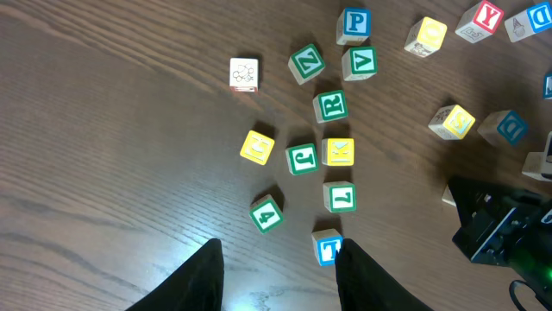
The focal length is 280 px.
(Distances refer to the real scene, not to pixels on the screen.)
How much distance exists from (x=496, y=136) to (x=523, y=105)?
0.072 metres

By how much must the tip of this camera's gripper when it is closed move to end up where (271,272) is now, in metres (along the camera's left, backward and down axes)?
(0.007, -0.247, 0.109)

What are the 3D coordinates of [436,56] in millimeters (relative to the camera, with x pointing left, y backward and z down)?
(-199, -348, -124)

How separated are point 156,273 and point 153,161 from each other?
13.3 centimetres

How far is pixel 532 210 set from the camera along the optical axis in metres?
0.223

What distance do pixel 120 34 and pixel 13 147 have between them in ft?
0.580

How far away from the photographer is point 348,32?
0.308 metres

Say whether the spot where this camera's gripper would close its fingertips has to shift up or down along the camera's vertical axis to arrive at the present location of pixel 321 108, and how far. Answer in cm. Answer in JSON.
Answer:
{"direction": "up", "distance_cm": 8.6}

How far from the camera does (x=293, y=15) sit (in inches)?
13.17

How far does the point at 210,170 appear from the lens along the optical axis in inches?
13.11

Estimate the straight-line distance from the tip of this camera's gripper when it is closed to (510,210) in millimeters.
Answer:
223

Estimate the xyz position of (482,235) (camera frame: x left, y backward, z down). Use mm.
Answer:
(-174, -235, 67)

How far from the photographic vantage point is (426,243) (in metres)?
0.354

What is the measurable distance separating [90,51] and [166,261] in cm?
26.0

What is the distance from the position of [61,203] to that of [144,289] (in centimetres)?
14.0

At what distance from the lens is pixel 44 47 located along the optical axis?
0.316 meters

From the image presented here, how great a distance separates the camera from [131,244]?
32.9 centimetres

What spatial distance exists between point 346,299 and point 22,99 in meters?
0.402

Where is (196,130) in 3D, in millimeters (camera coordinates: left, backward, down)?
(96, -330, -29)

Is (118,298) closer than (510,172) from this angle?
Yes

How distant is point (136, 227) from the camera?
329 millimetres

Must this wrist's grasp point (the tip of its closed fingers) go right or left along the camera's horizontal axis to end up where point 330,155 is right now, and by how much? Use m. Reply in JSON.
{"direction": "right", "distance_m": 0.059}

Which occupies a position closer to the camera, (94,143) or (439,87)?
(94,143)

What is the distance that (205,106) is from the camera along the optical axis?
0.330 m

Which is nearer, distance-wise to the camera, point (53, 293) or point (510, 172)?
point (53, 293)
